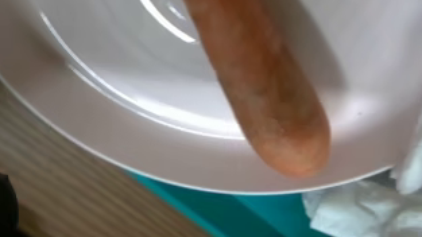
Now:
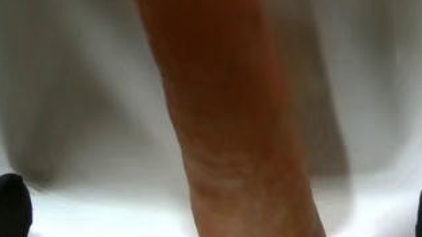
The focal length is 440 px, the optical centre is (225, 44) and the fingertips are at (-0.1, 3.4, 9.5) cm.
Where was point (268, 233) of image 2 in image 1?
[235, 41]
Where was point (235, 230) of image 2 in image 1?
[218, 43]
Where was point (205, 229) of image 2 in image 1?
[210, 52]
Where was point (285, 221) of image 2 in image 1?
[243, 33]
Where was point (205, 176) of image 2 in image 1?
[190, 7]
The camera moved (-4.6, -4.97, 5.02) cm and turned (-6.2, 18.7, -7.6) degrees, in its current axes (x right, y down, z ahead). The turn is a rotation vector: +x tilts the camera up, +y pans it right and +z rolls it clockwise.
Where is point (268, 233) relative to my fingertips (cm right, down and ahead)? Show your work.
In image 1: (235, 41)
Lens distortion: small
Corrected for the turn = (235, 41) rotated by (6.2, -18.7, 7.6) degrees = (91, -17)
Parallax in y = -17 - 233 = -250 px
Pixels from centre = -17 - 44 = -61 px
Depth = (focal length * move down - pixels from centre * move ahead) / parallax = (440 * (-4.97) - (-61) * 5.02) / (-250) = (-2186.8 - (-306.22)) / (-250) = -1880.58 / (-250) = 7.5 cm
Right of the camera = (x - centre x) * depth / focal length = (268 - 225) * 7.5 / 440 = 0.7 cm
Down from the camera = (y - centre y) * depth / focal length = (233 - 44) * 7.5 / 440 = 3.2 cm
From the fingertips = (right, down, depth) - fingertips = (0.7, 3.2, 7.5) - (-0.1, 3.4, 9.5) = (0.8, -0.2, -2.0) cm
Is that point where the fingertips would close? yes
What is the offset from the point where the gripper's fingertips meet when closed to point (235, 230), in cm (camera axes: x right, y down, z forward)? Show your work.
In image 1: (218, 43)
Lens distortion: small
Corrected for the turn = (218, 43) rotated by (6.2, -18.7, 7.6) degrees = (72, -18)
Parallax in y = -18 - 230 = -248 px
Pixels from centre = -18 - 44 = -62 px
Depth = (focal length * move down - pixels from centre * move ahead) / parallax = (440 * (-4.97) - (-62) * 5.02) / (-248) = (-2186.8 - (-311.24)) / (-248) = -1875.56 / (-248) = 7.6 cm
Right of the camera = (x - centre x) * depth / focal length = (235 - 225) * 7.6 / 440 = 0.2 cm
Down from the camera = (y - centre y) * depth / focal length = (230 - 44) * 7.6 / 440 = 3.2 cm
From the fingertips = (right, down, depth) - fingertips = (0.2, 3.2, 7.6) - (-0.1, 3.4, 9.5) = (0.3, -0.2, -1.9) cm
Is that point where the fingertips would close? yes
